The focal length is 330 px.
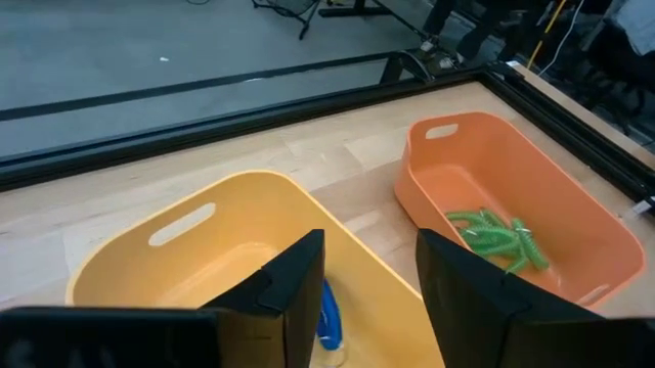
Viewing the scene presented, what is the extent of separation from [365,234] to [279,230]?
9.3 centimetres

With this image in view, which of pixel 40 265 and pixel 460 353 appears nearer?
pixel 460 353

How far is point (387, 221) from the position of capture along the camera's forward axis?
1.115 feet

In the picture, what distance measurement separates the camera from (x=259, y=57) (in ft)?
7.066

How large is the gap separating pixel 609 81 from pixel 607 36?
328 mm

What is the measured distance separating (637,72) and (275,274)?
3261 mm

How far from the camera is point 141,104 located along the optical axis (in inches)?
64.41

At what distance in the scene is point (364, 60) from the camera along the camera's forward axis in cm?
242.4

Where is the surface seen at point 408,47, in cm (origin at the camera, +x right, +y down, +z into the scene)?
(66.0, -118.3, 277.9)

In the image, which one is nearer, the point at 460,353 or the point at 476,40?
the point at 460,353

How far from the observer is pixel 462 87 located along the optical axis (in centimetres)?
56.6

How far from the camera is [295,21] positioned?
8.543 ft

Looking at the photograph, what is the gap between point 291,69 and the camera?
2129 millimetres

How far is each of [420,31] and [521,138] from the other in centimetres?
284.0

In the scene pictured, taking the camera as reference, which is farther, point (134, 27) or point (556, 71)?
point (556, 71)

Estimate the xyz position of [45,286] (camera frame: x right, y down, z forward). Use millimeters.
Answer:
(-200, 69, 230)

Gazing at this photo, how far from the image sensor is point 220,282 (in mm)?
257

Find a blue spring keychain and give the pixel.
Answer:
(328, 317)
